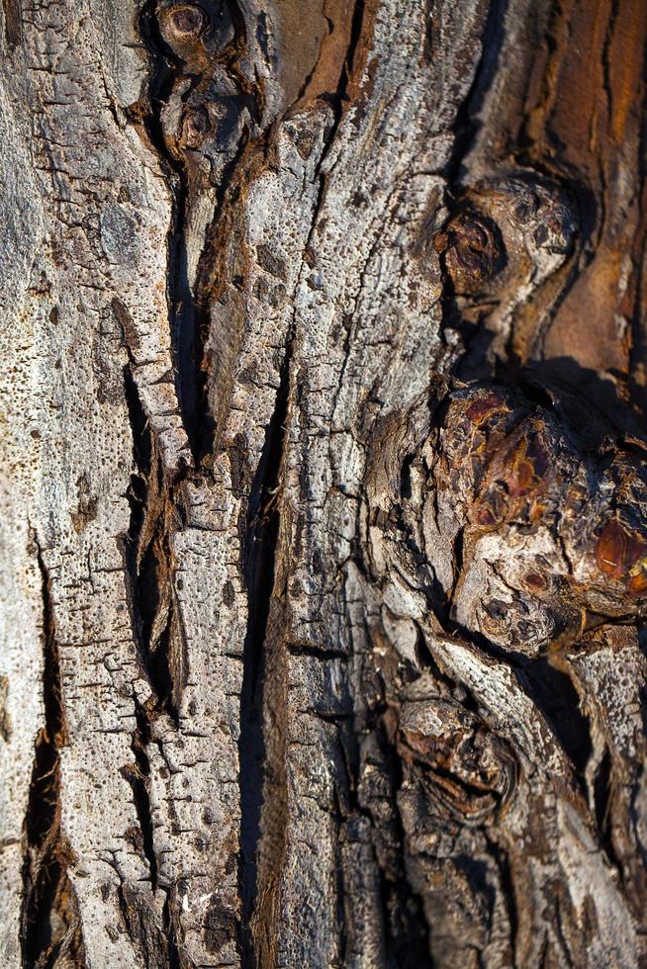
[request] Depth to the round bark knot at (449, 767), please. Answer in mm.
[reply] I'd estimate 341 millimetres.
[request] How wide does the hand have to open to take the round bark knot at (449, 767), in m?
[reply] It's about 0.050 metres across.
